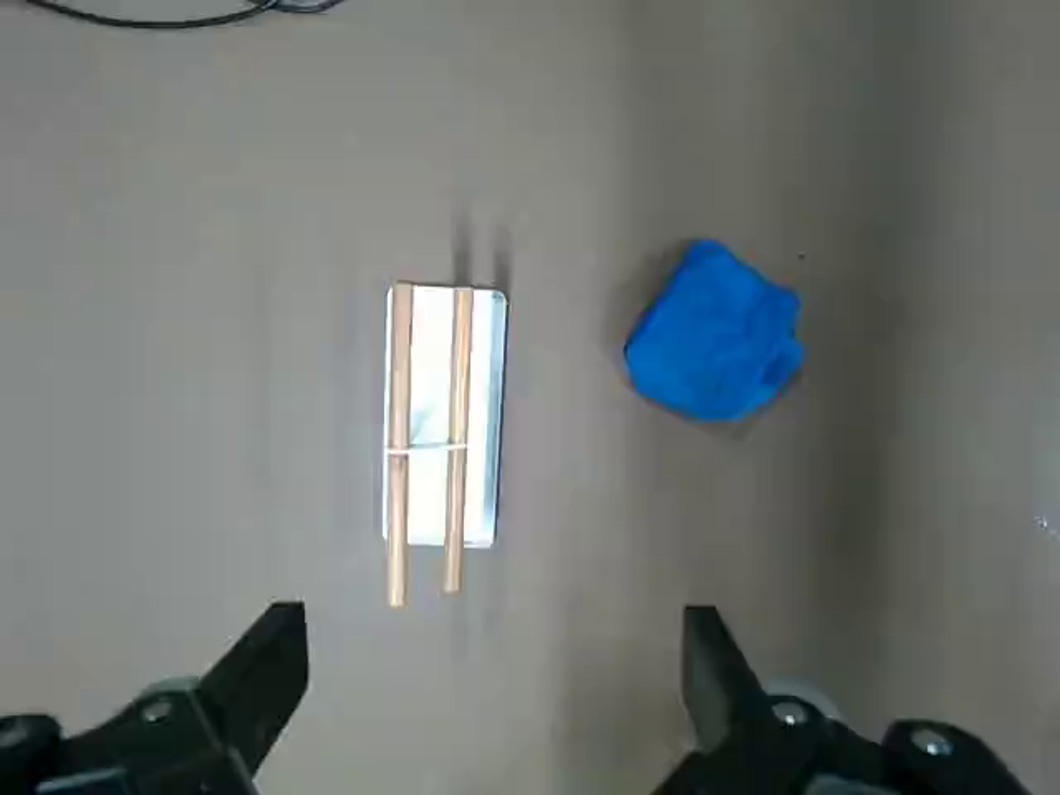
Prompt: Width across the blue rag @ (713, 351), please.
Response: My estimate is 13.7 cm.

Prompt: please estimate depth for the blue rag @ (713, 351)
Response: Roughly 57.5 cm.

